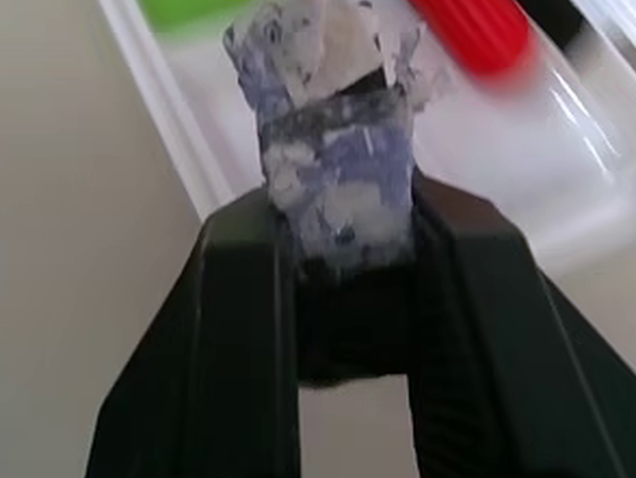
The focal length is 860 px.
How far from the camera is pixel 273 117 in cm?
8.3

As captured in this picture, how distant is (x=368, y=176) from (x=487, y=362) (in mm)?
23

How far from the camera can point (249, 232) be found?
0.261 feet

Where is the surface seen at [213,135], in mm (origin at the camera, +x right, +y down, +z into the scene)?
(-23, -22, 183)

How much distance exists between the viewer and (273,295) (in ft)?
0.233

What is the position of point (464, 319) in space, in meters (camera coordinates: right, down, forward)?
(0.011, 0.006, 0.070)

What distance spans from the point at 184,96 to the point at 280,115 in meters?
0.109

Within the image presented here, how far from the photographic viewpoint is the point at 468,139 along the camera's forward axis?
0.189 metres

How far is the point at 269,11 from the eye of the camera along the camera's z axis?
0.087 meters

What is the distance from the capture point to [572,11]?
0.651 feet

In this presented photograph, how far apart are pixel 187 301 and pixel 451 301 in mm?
22

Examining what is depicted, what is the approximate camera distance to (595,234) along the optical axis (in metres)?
0.181

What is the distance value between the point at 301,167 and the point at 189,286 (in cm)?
1.6

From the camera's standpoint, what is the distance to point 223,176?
0.179 metres

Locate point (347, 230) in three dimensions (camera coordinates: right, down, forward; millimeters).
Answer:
(3, -1, 82)

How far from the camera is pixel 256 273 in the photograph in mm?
73
